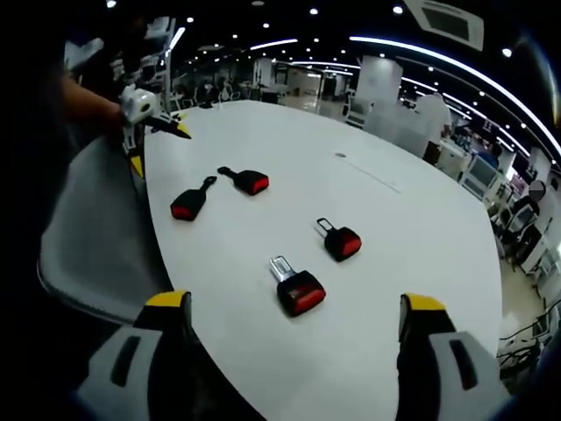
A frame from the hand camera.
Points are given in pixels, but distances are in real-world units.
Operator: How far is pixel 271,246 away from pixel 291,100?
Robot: Roughly 562.2 centimeters in a straight line.
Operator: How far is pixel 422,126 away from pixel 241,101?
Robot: Roughly 168.0 centimeters in a straight line.
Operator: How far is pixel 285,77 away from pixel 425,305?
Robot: Roughly 607.5 centimeters in a straight line.
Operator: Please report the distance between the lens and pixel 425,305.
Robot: Maybe 7.2 centimeters.
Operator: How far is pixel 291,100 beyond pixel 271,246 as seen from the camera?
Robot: About 443.9 centimeters further away.
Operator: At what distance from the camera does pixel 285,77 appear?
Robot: Pixel 285,77 sits about 446.5 centimeters away.
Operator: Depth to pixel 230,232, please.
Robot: Roughly 30.6 centimeters from the viewpoint.
